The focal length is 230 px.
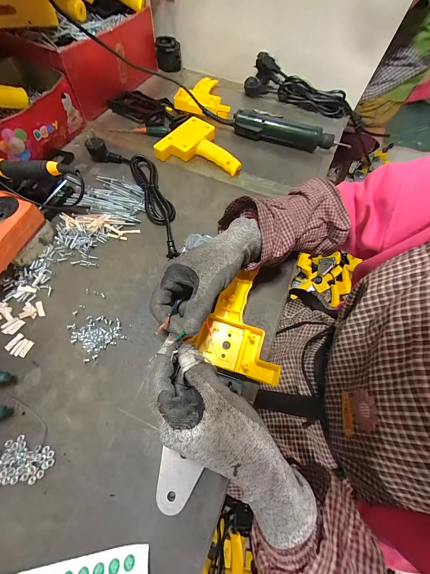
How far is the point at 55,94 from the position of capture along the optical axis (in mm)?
398

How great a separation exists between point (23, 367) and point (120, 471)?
0.553 feet

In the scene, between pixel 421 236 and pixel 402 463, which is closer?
pixel 402 463

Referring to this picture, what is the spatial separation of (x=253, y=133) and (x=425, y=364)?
19.90 inches

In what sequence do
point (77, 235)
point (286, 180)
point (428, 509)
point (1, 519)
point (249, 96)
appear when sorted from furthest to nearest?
point (249, 96)
point (286, 180)
point (77, 235)
point (1, 519)
point (428, 509)

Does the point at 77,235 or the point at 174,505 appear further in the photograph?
the point at 77,235

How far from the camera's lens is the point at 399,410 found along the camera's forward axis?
0.657 ft

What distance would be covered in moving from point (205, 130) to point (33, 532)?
62.4cm

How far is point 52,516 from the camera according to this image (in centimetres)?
21.8

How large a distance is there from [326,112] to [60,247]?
2.145 feet

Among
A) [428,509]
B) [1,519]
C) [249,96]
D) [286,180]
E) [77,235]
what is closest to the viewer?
[428,509]

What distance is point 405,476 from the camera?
19.7 centimetres

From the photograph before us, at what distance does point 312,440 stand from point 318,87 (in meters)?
0.741

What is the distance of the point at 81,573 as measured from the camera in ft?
0.644

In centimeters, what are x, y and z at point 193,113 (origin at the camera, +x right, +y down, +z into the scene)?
(-4.9, -39.7, 51.9)

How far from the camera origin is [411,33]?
72.4 cm

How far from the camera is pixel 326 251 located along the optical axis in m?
0.356

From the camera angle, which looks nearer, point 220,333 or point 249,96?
point 220,333

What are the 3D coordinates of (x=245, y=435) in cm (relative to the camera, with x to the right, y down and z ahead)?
(2.3, 11.3, 17.2)

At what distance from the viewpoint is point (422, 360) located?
0.193m

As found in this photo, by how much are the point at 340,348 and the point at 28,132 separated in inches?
23.39

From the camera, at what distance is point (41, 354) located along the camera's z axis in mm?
282

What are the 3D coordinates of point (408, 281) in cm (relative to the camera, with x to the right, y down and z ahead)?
(20.8, -0.6, 24.3)
